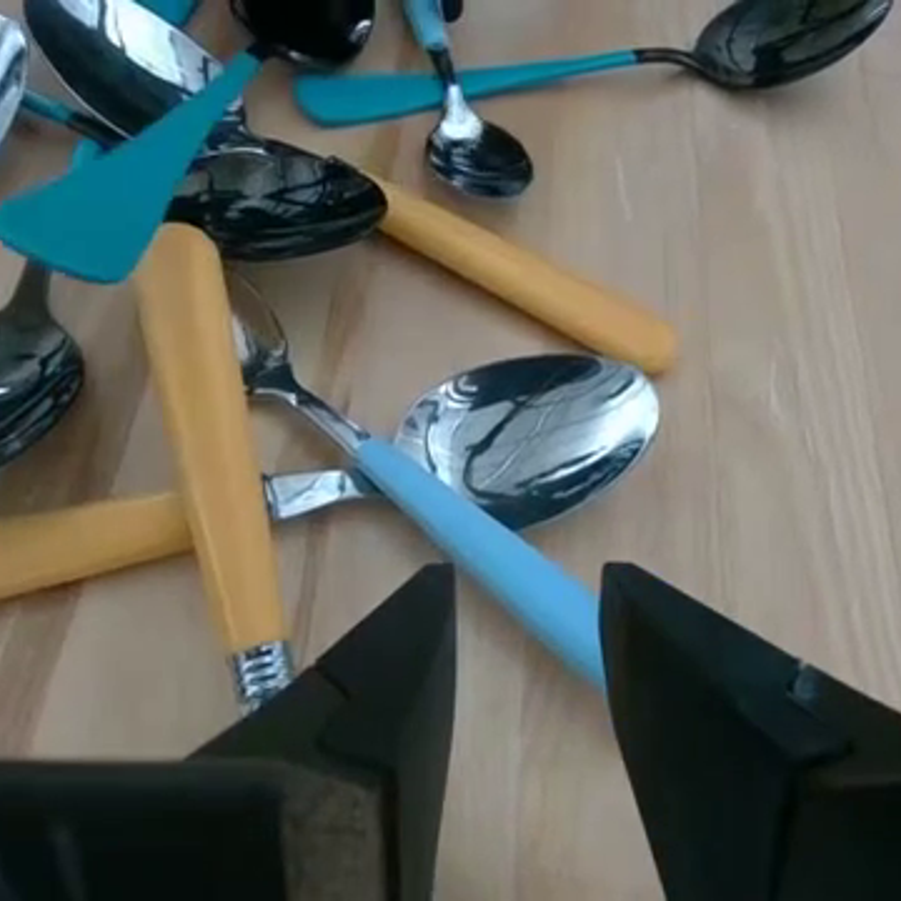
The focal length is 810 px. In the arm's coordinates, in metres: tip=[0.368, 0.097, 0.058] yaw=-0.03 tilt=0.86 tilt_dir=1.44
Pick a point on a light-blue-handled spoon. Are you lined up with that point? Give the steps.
Light-blue-handled spoon: pixel (486, 551)
Going straight down, the gripper lands at: (456, 697)
Offset right in the picture ≈ 0.004 m
Offset up in the picture ≈ 0.026 m
Picture right, in the arm's axes = (cos(yaw), sin(yaw)) = (cos(-0.03), sin(-0.03)) = (1.000, -0.030)
Picture up, in the arm's axes = (-sin(yaw), cos(yaw)) = (0.030, 1.000)
Move = offset right × picture right + offset up × picture up = 0.004 × (1.000, -0.030) + 0.026 × (0.030, 1.000) = (0.005, 0.026) m
New position = tip + move = (0.368, 0.097) + (0.005, 0.026) = (0.373, 0.123) m
Distance to move = √(0.005² + 0.026²) = 0.026 m
Lined up (within 0.02 m)? 0.026 ≥ 0.02, so no
